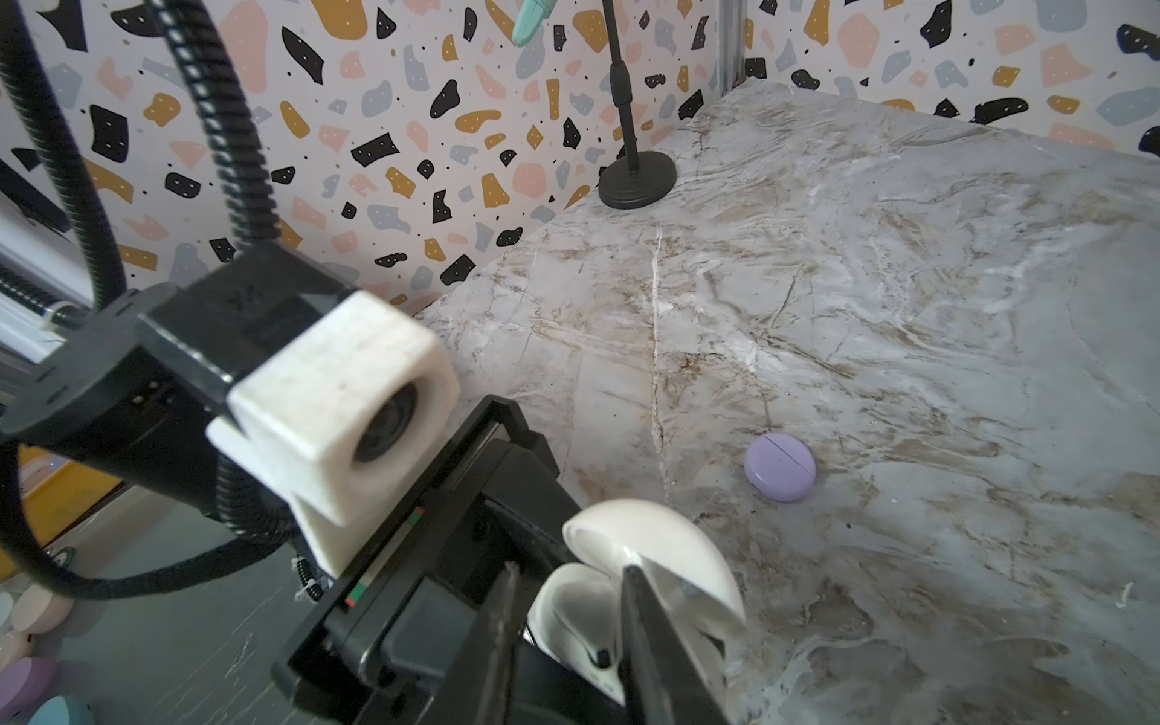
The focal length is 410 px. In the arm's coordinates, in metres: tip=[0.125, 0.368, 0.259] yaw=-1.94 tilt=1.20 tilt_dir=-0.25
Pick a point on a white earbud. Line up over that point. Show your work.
White earbud: pixel (594, 647)
Going straight down, the gripper lands at: (580, 602)
Offset right in the image ~ 0.003 m
Offset up in the image ~ -0.010 m
Image right, in the arm's axes = (cos(yaw), sin(yaw)) = (cos(-1.94), sin(-1.94)) = (-0.361, -0.933)
Image up, in the arm's axes = (-sin(yaw), cos(yaw)) = (0.933, -0.361)
Move = offset right * image right + offset up * image up = 0.003 * (-0.361, -0.933) + (-0.010) * (0.933, -0.361) = (-0.010, 0.001) m
Target = tip + move = (0.125, 0.368) + (-0.010, 0.001) = (0.115, 0.369) m
Length of the move = sqrt((-0.010)**2 + 0.001**2) = 0.010 m
Lined up to begin with (within 0.02 m)? 0.010 < 0.02, so yes
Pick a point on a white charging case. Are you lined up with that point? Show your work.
White charging case: pixel (659, 551)
Going straight down, the gripper lands at: (580, 602)
Offset right in the image ~ 0.022 m
Offset up in the image ~ 0.007 m
Image right, in the arm's axes = (cos(yaw), sin(yaw)) = (cos(-1.94), sin(-1.94)) = (-0.361, -0.933)
Image up, in the arm's axes = (-sin(yaw), cos(yaw)) = (0.933, -0.361)
Move = offset right * image right + offset up * image up = 0.022 * (-0.361, -0.933) + 0.007 * (0.933, -0.361) = (-0.001, -0.023) m
Target = tip + move = (0.125, 0.368) + (-0.001, -0.023) = (0.124, 0.345) m
Length of the move = sqrt((-0.001)**2 + (-0.023)**2) = 0.023 m
Lined up (within 0.02 m)? 0.023 >= 0.02, so no
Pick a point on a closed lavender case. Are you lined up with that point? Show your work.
Closed lavender case: pixel (780, 468)
Going straight down, the gripper lands at: (580, 602)
Offset right in the image ~ 0.102 m
Offset up in the image ~ 0.117 m
Image right, in the arm's axes = (cos(yaw), sin(yaw)) = (cos(-1.94), sin(-1.94)) = (-0.361, -0.933)
Image up, in the arm's axes = (-sin(yaw), cos(yaw)) = (0.933, -0.361)
Move = offset right * image right + offset up * image up = 0.102 * (-0.361, -0.933) + 0.117 * (0.933, -0.361) = (0.072, -0.137) m
Target = tip + move = (0.125, 0.368) + (0.072, -0.137) = (0.197, 0.231) m
Length of the move = sqrt(0.072**2 + (-0.137)**2) = 0.155 m
Lined up (within 0.02 m)? 0.155 >= 0.02, so no
